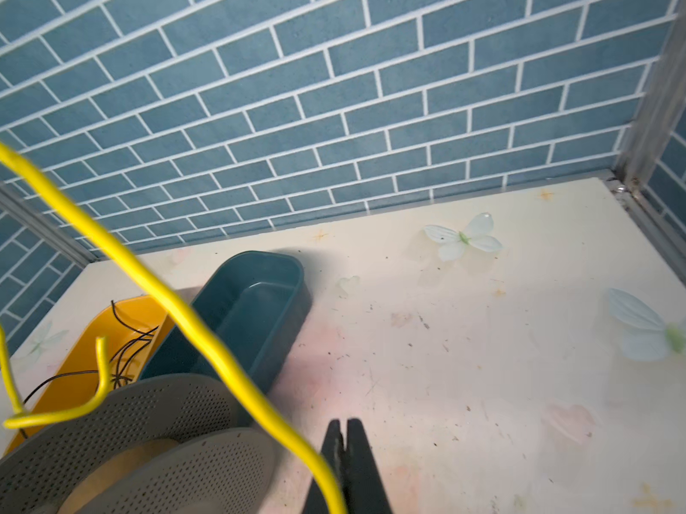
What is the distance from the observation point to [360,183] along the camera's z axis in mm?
552

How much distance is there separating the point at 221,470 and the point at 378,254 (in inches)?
13.53

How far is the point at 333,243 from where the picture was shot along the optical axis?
1.725 ft

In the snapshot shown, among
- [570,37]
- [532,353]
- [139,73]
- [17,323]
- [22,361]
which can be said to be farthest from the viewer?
[17,323]

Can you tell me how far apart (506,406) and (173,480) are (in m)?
0.30

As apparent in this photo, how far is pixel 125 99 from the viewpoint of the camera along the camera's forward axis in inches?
19.12

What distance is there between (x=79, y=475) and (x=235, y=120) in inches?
18.18

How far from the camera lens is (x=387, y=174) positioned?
53.2 centimetres

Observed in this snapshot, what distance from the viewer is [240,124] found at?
0.49 metres

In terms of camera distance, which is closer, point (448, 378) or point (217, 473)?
point (217, 473)

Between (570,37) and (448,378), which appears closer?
(448,378)

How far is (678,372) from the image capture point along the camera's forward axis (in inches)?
10.70

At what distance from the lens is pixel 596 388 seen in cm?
28.1

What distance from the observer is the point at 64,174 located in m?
0.61

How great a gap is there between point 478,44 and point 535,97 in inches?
4.52

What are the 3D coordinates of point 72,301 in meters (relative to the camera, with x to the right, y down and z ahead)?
(-0.620, 0.097, 0.658)

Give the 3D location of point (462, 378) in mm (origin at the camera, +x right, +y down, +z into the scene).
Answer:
(134, 128, 321)

